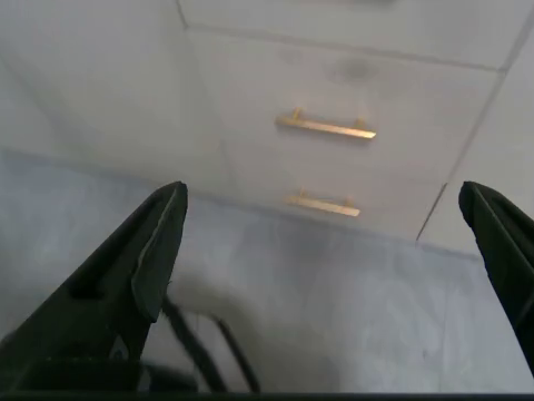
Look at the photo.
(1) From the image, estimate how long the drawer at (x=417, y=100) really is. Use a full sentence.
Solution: The overall length of the drawer at (x=417, y=100) works out to 0.383 m.
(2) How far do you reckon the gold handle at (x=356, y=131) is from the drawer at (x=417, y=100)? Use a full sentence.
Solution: The actual distance between the gold handle at (x=356, y=131) and the drawer at (x=417, y=100) is close to 0.096 m.
